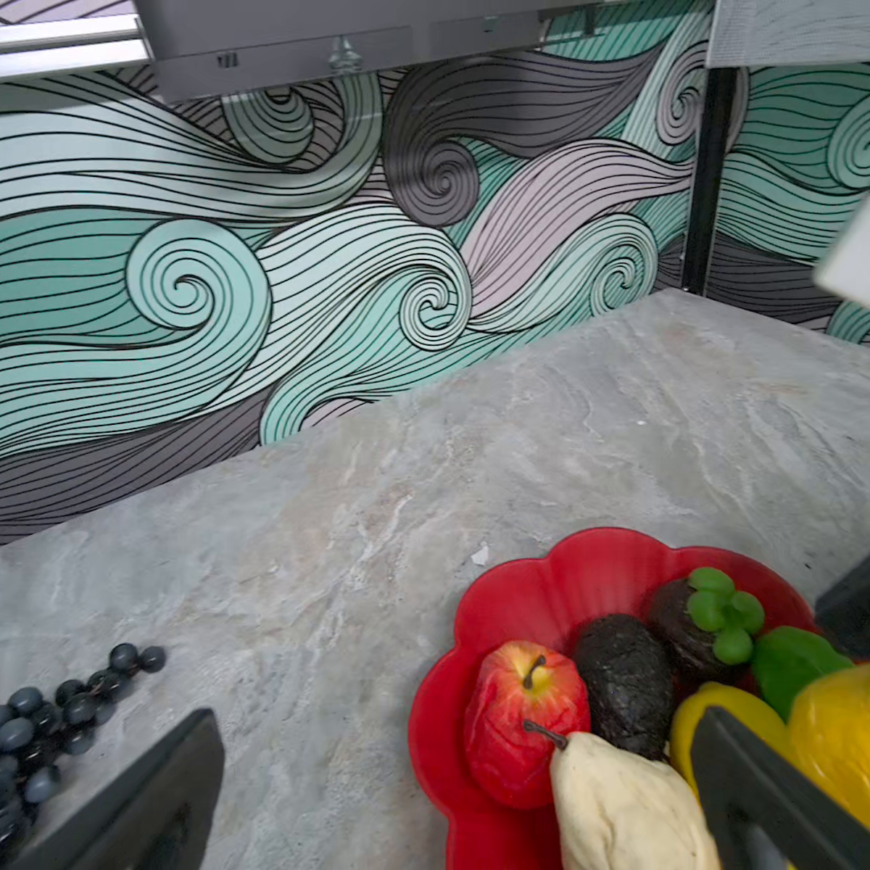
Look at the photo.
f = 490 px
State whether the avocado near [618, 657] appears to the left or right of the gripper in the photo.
Right.
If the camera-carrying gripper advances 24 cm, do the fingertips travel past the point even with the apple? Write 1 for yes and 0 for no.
1
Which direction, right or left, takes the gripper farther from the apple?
Left.
